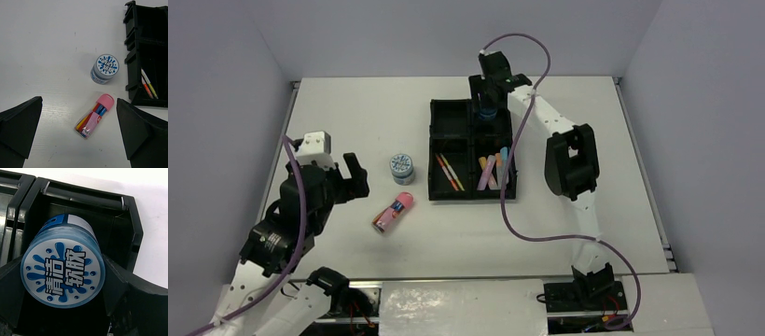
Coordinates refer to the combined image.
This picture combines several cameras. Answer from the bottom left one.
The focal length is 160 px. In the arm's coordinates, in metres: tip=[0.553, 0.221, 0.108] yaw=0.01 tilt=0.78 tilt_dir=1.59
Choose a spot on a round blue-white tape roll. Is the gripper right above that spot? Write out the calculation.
Round blue-white tape roll: pixel (62, 277)
Where the gripper would land: (63, 257)
Gap right in the picture ≈ 0.001 m
Gap up in the picture ≈ -0.007 m
Picture right, in the arm's axes = (cos(yaw), sin(yaw)) = (cos(0.01), sin(0.01)) = (1.000, 0.010)
Picture up, in the arm's axes = (-sin(yaw), cos(yaw)) = (-0.010, 1.000)
Move = gap right * picture right + gap up * picture up = 0.001 * (1.000, 0.010) + (-0.007) * (-0.010, 1.000) = (0.001, -0.007) m
Target = tip + move = (0.553, 0.221) + (0.001, -0.007) = (0.554, 0.214) m
Length of the move = sqrt(0.001^2 + (-0.007)^2) = 0.007 m
Lined up (within 0.02 m)? 0.007 < 0.02, so yes
